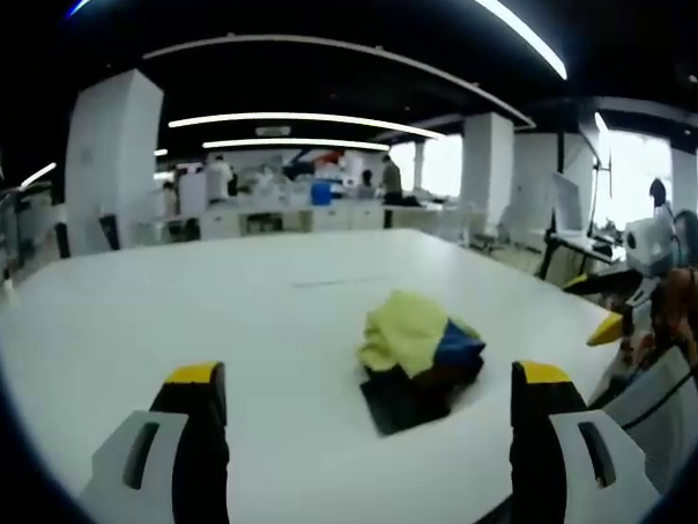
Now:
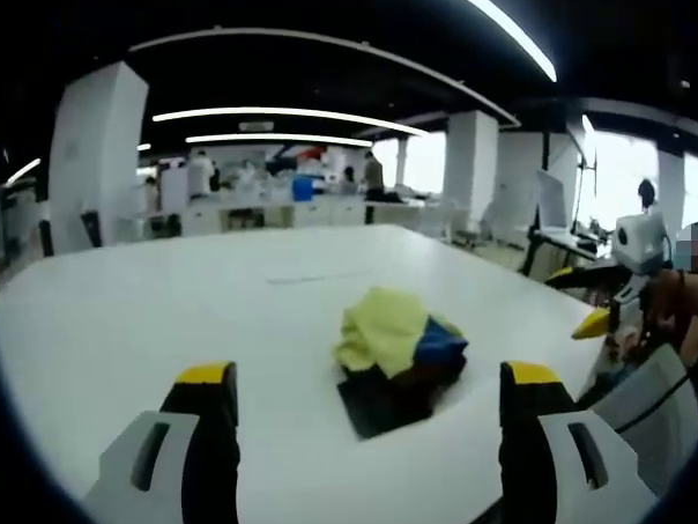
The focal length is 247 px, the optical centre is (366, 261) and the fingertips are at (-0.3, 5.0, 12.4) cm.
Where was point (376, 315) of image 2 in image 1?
[397, 318]
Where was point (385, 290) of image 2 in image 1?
[405, 294]
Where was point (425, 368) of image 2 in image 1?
[444, 369]
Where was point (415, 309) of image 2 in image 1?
[435, 312]
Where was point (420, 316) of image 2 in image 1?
[439, 319]
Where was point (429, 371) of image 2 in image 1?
[448, 372]
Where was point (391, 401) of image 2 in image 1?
[414, 402]
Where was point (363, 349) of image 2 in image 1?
[385, 351]
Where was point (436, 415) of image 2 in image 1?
[453, 414]
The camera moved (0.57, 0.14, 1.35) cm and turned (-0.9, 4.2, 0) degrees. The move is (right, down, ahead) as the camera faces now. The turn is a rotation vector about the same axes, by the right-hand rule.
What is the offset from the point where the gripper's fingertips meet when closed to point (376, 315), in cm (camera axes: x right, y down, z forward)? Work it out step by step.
Same point in image 1: (397, 318)
Lens distortion: small
Corrected for the turn = (397, 318) rotated by (0.9, -4.2, 0) degrees = (379, 314)
Shift in x = 379 − 376 = 3 px, too small to triangulate
Depth ≈ 32.9 cm
Right of the camera = (x − centre x) × depth / focal length = (376 − 366) × 32.9 / 247 = 1.3 cm
Down from the camera = (y − centre y) × depth / focal length = (315 − 261) × 32.9 / 247 = 7.2 cm
From the fingertips = (right, down, depth) − fingertips = (1.3, 7.2, 32.9) − (-0.3, 5.0, 12.4) = (1.6, 2.2, 20.5) cm
Between the fingers? no
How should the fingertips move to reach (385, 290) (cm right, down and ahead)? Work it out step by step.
Same point in image 1: (405, 294)
Lens distortion: small
Corrected for the turn = (405, 294) rotated by (0.9, -4.2, 0) degrees = (387, 290)
Shift in x = 387 − 385 = 2 px, too small to triangulate
Depth ≈ 36.5 cm
Right of the camera = (x − centre x) × depth / focal length = (385 − 366) × 36.5 / 247 = 2.8 cm
Down from the camera = (y − centre y) × depth / focal length = (290 − 261) × 36.5 / 247 = 4.3 cm
From the fingertips = (right, down, depth) − fingertips = (2.8, 4.3, 36.5) − (-0.3, 5.0, 12.4) = (3.1, -0.7, 24.1) cm
Between the fingers? no
